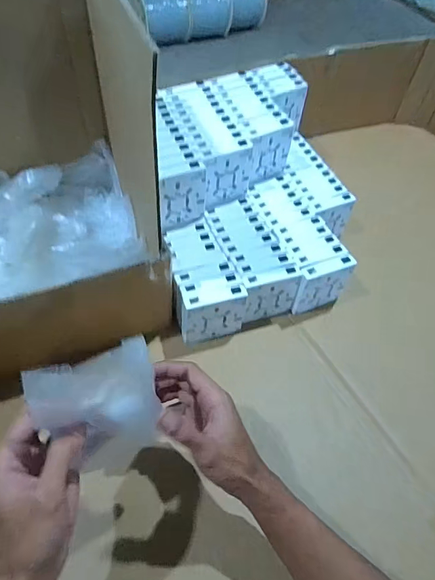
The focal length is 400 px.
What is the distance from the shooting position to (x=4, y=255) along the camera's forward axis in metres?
0.56

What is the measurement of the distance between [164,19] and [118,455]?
266.1 centimetres

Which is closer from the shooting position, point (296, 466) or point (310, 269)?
point (296, 466)

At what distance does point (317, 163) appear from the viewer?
0.72 m

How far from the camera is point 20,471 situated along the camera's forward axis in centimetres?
28.7

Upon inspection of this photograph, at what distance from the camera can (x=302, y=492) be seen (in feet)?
1.52

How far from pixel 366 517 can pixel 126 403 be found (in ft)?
1.04

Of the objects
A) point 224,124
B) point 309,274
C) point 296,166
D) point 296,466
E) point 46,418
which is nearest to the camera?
point 46,418

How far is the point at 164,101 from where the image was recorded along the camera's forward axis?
63.7 cm

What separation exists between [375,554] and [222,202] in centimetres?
50.0

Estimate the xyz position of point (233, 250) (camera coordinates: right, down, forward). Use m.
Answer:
(0.023, -0.057, 0.576)

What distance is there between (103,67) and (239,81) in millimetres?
245

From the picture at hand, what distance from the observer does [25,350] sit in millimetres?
487

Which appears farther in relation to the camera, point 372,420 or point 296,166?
point 296,166

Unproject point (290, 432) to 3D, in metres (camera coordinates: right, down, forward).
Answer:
(0.095, 0.184, 0.512)

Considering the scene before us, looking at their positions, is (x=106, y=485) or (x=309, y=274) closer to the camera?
(x=106, y=485)

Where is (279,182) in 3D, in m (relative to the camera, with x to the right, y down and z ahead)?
(0.104, -0.180, 0.679)

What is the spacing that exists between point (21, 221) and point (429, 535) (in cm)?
65.3

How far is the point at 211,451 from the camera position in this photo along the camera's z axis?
330 millimetres

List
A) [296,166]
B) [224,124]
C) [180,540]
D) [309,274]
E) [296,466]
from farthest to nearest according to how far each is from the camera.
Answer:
[296,166] → [224,124] → [309,274] → [296,466] → [180,540]

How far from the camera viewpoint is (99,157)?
654 millimetres

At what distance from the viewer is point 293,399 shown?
542 mm

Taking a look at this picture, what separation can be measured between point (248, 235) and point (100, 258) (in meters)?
0.22
